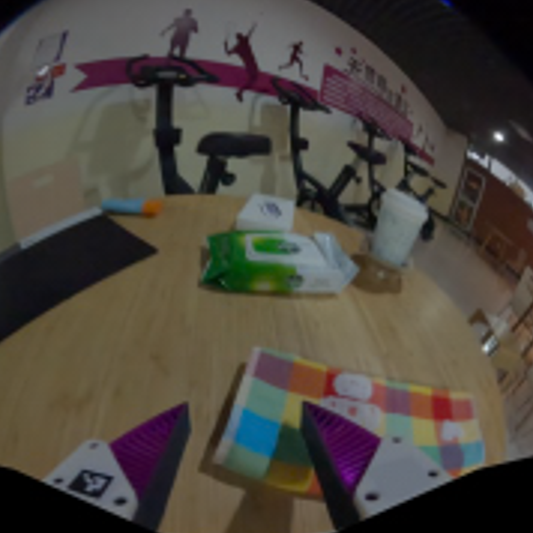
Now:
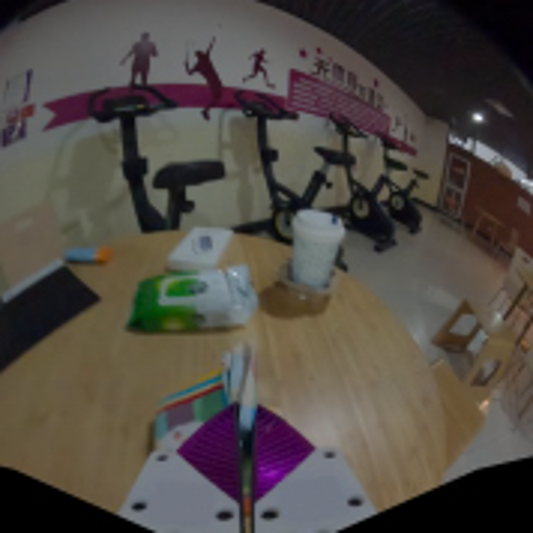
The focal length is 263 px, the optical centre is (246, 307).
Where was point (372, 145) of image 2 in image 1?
[394, 149]
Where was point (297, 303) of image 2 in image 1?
[377, 280]
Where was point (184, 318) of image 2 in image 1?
[279, 278]
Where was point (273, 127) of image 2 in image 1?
[306, 117]
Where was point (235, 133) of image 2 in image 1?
[265, 118]
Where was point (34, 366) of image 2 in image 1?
[66, 325]
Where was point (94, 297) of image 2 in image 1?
[149, 249]
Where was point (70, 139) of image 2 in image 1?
[99, 103]
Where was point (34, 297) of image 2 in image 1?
[65, 244]
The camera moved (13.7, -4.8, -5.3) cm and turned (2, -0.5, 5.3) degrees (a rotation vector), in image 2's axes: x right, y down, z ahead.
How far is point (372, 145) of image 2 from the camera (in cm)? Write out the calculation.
Same point in image 1: (394, 149)
Lens distortion: too large to triangulate
Estimated depth ~ 326.9 cm
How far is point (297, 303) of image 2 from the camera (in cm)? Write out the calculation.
Same point in image 1: (377, 280)
Lens distortion: too large to triangulate
Estimated depth ~ 47.7 cm
